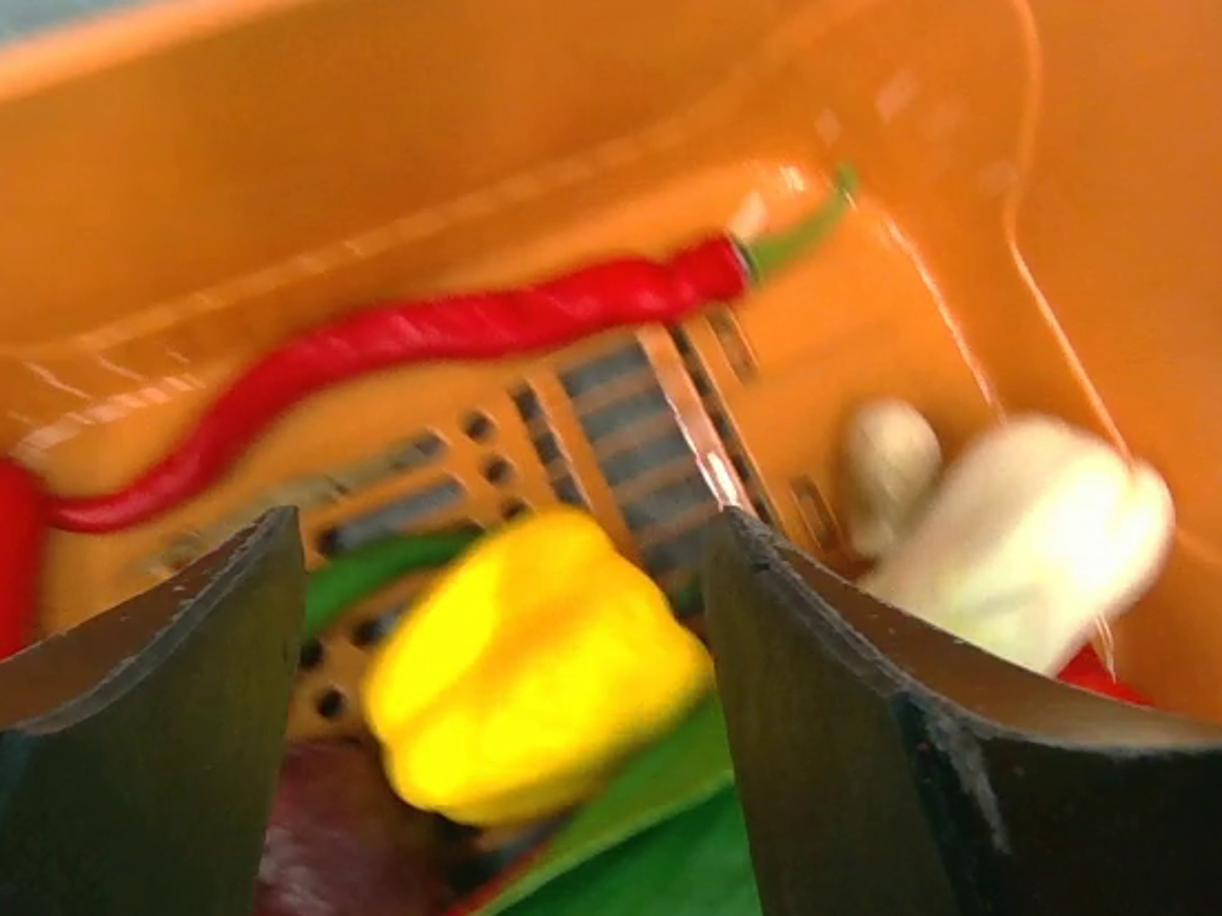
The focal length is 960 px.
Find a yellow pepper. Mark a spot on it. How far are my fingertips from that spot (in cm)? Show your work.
Where the fingertips would meet: at (504, 526), depth ≈ 15.0 cm
Yellow pepper: at (542, 664), depth ≈ 23.7 cm
Ahead = object depth - fingertip depth = 23.7 - 15.0 = 8.7 cm
Right of the fingertips ≈ 0.8 cm
Down from the fingertips ≈ 4.4 cm
Total distance = sqrt(ahead^2 + right^2 + down^2) = sqrt(8.7^2 + 0.8^2 + 4.4^2) = 9.8 cm
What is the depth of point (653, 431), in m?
0.325
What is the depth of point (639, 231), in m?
0.333
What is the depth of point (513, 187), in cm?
29.6
